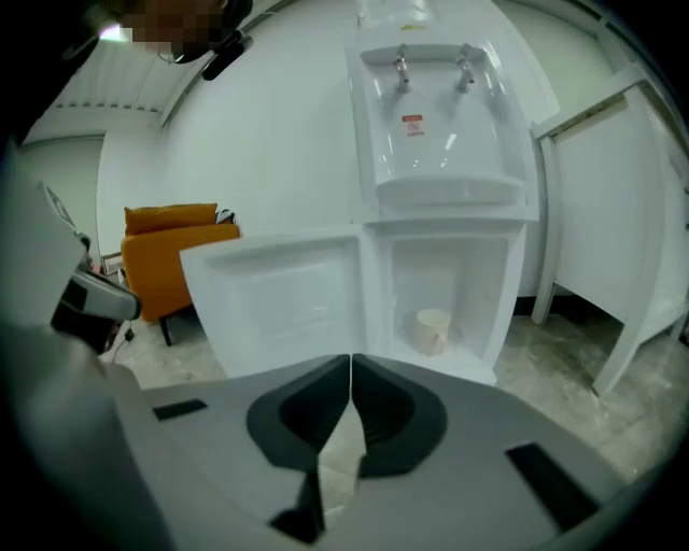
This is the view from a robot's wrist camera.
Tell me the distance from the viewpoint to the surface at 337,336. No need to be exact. I'd estimate 0.33 metres.
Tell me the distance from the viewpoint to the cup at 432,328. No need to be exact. I'd estimate 0.34 metres.
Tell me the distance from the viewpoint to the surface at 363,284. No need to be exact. I'd estimate 0.29 metres.
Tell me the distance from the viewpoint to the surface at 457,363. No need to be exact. I'd estimate 0.32 metres.
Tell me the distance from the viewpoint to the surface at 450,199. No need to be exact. I'd estimate 0.20 metres.
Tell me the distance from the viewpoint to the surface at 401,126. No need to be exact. I'd estimate 0.21 metres.
